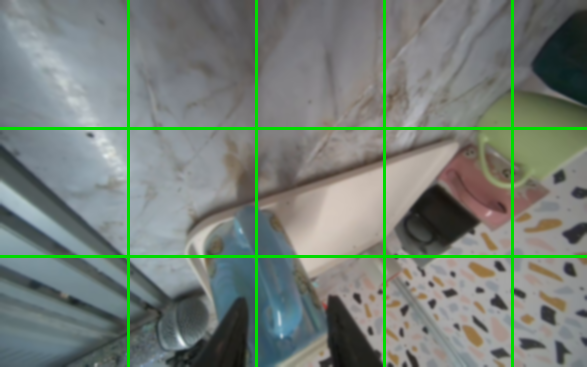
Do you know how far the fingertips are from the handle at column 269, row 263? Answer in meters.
Looks like 0.04 m.

